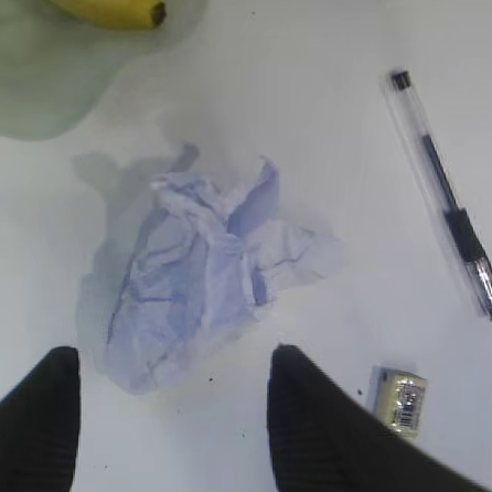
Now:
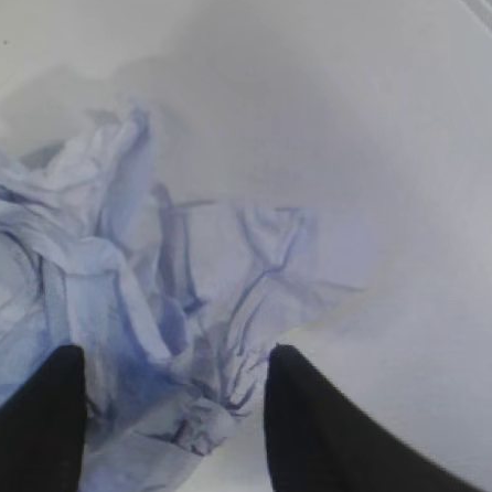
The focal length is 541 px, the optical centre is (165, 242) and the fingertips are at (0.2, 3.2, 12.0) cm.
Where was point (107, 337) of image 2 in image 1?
[224, 285]
